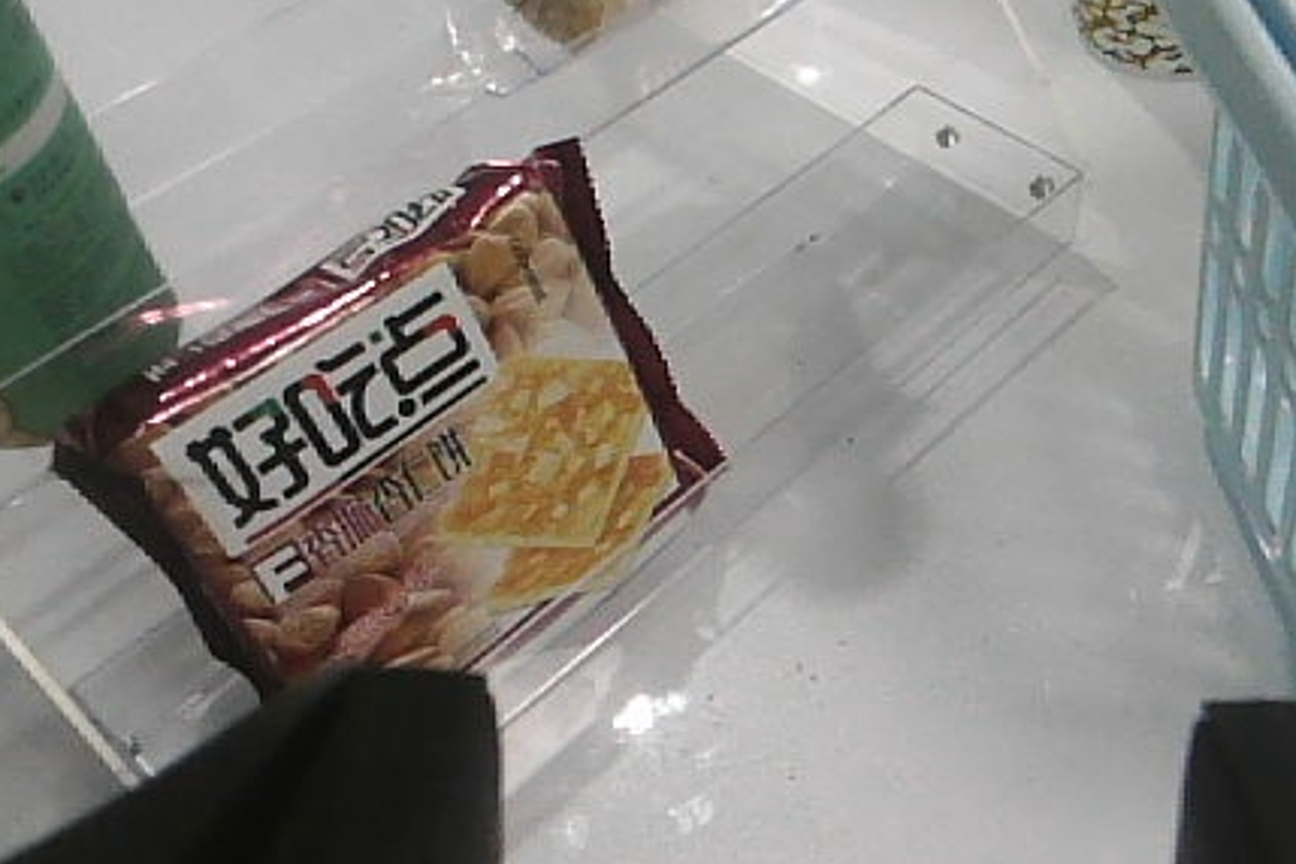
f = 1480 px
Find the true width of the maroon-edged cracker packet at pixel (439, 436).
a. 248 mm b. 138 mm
b.
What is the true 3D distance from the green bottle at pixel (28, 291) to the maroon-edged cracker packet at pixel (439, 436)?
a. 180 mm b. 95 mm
b.
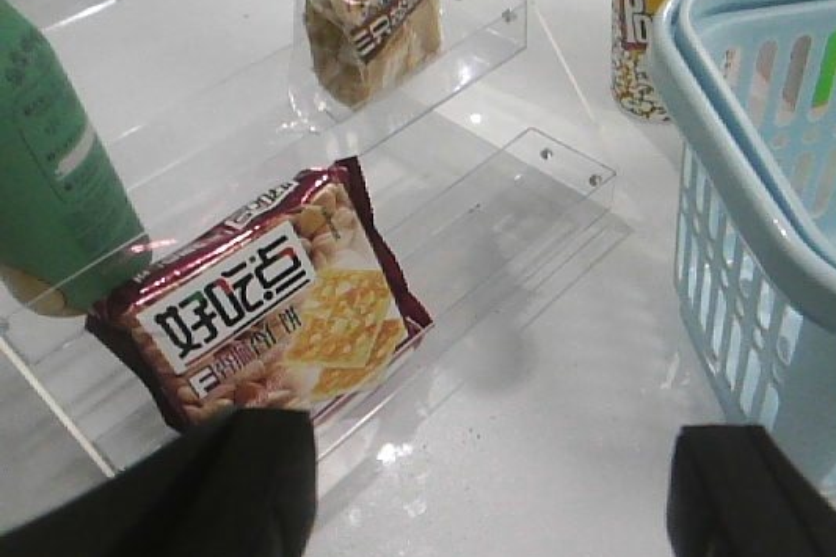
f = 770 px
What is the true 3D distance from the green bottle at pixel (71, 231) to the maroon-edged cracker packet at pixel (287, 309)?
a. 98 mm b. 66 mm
a.
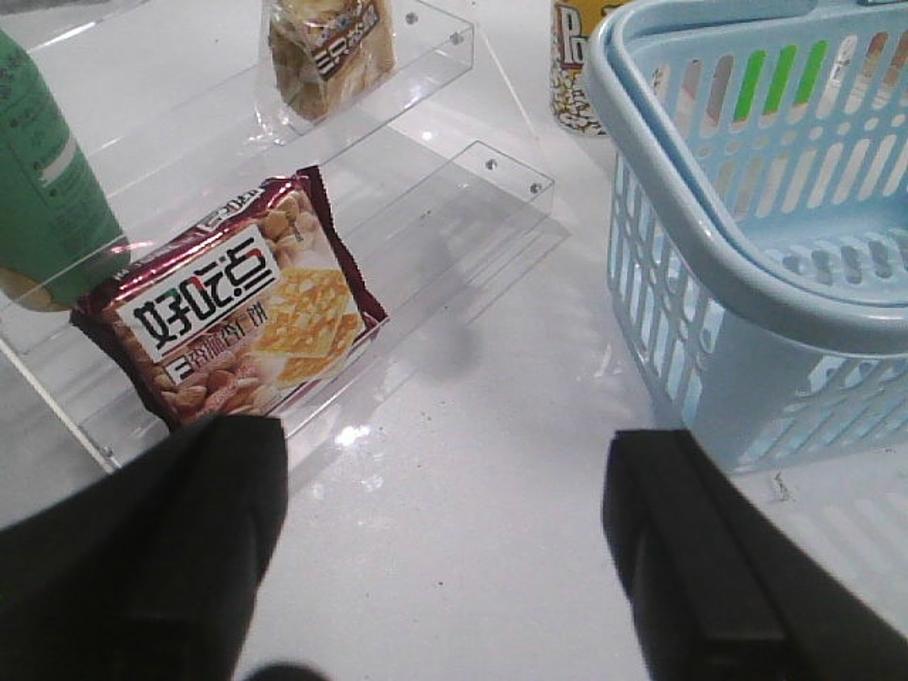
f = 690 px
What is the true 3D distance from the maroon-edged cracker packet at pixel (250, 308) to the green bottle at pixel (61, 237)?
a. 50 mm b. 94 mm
b.
